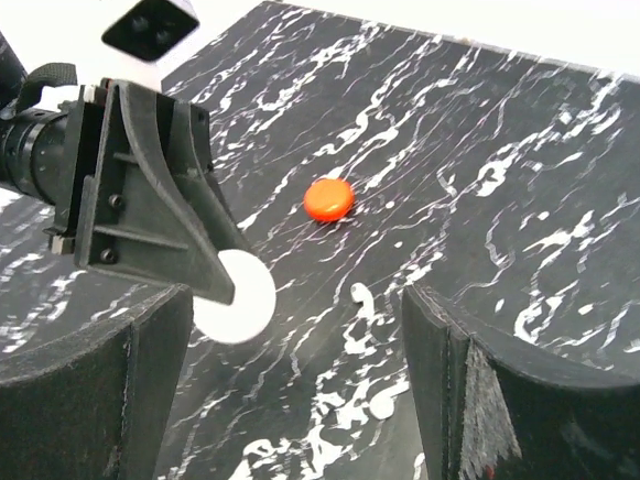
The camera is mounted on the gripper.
How far does the point at [32, 400] lie from the point of view of this shot? Tell me briefly.
=> Estimated at 6.1 centimeters.
What's the depth to the point at [35, 206]? Tell me briefly.
=> I'd estimate 61.3 centimeters.
please estimate depth for the point at [236, 29]
Tell me briefly.
=> About 75.1 centimeters.
From the camera's point of view, is the point at [615, 296] or the point at [185, 362] farther away? Tell me briefly.
=> The point at [185, 362] is the farther one.
How far is the point at [172, 75] from where the picture was taken? Tell me briefly.
=> Approximately 72.1 centimeters.
Determine whether the point at [546, 274] is located at a distance greater than 16 centimeters from the camera.
=> yes
Next, the distance between the point at [172, 75] and the point at [615, 296]. Tell me briefly.
=> roughly 69.2 centimeters
